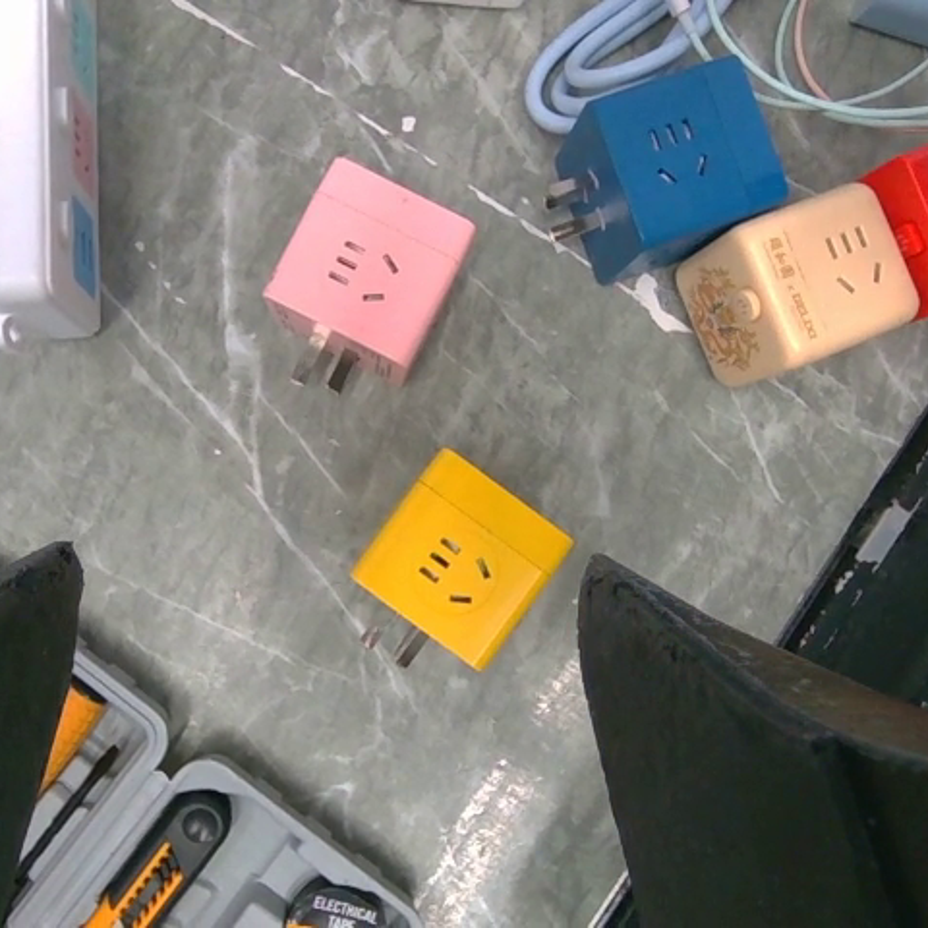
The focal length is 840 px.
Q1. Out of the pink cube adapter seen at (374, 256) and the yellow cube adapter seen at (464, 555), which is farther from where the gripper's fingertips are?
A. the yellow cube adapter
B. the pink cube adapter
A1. B. the pink cube adapter

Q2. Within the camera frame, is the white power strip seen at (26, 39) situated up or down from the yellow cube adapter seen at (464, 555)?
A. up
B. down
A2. A. up

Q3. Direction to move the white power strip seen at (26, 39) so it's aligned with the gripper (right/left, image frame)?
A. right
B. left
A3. A. right

